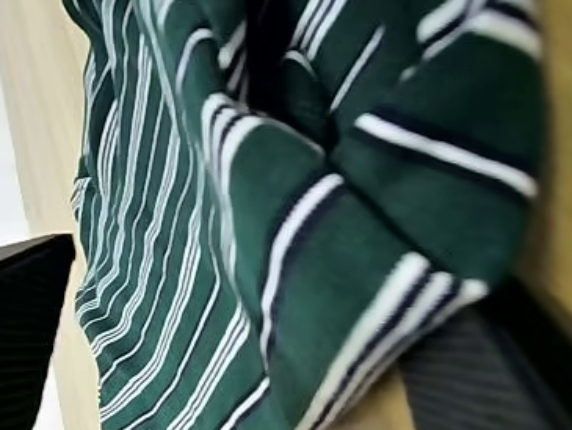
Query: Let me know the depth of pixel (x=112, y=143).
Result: 24.8 cm
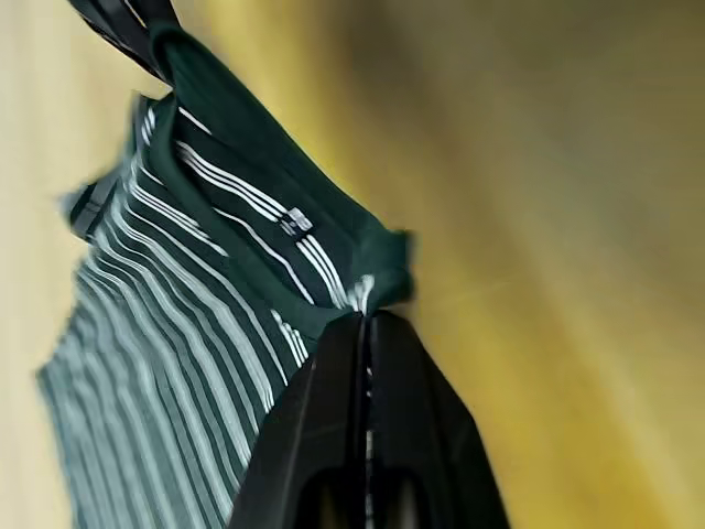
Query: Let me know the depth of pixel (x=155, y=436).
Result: 22.2 cm
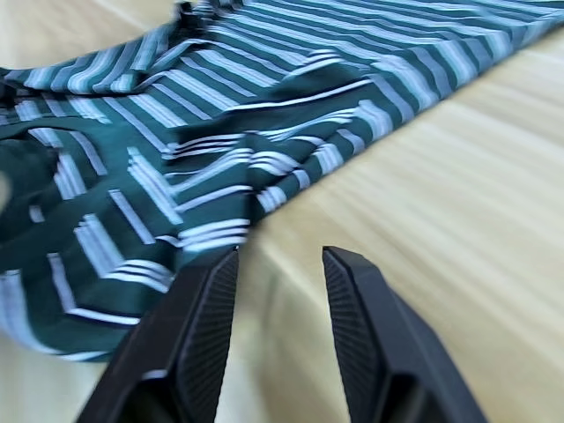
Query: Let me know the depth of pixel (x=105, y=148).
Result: 17.9 cm
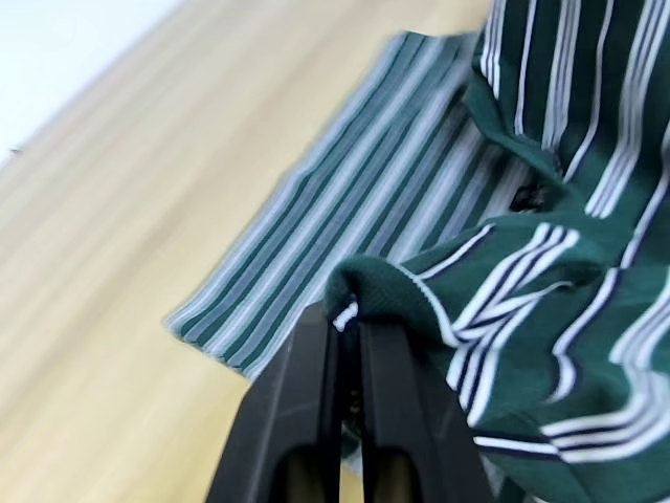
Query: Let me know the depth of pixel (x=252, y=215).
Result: 25.3 cm
